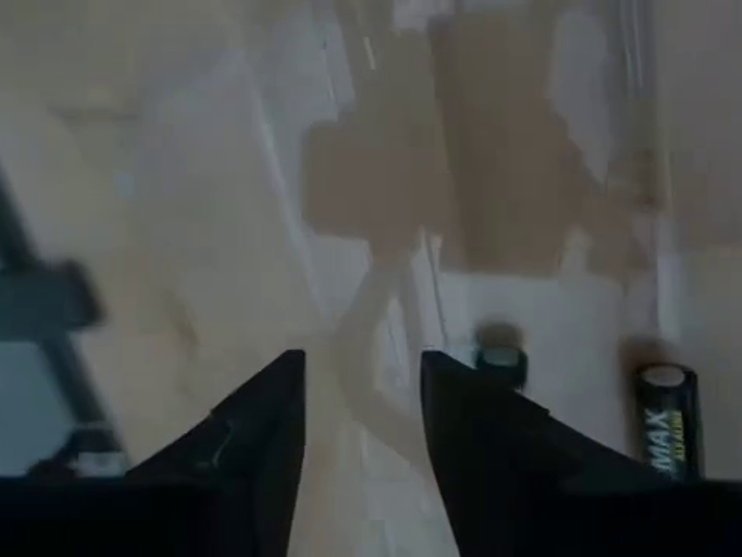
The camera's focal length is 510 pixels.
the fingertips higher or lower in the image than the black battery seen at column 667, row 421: Higher.
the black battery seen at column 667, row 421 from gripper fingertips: 8.2 centimeters.
